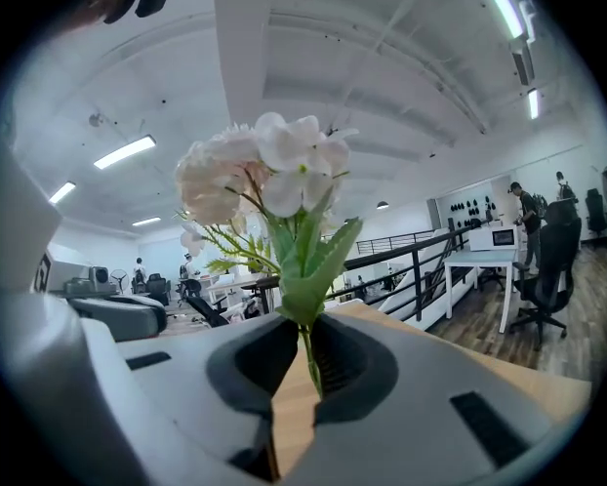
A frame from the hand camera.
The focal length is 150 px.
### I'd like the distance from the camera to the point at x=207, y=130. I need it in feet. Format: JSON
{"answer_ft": 7.0}

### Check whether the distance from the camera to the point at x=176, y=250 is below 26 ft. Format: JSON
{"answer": true}

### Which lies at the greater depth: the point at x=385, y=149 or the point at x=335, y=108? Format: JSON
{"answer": "point at x=385, y=149"}

